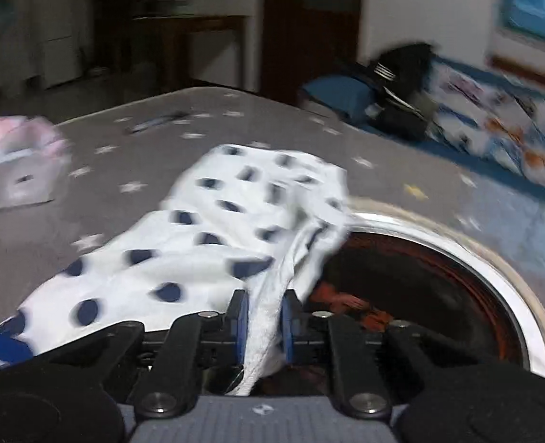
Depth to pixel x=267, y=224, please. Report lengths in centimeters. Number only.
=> 30
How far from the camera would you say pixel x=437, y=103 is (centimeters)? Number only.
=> 162
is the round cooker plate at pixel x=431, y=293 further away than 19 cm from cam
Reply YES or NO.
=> YES
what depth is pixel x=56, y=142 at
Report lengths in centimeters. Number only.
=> 34
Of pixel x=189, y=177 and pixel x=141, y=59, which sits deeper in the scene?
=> pixel x=141, y=59
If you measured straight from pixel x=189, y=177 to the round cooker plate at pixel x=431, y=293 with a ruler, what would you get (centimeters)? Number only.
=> 25
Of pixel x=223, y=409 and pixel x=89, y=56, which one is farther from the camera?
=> pixel x=89, y=56
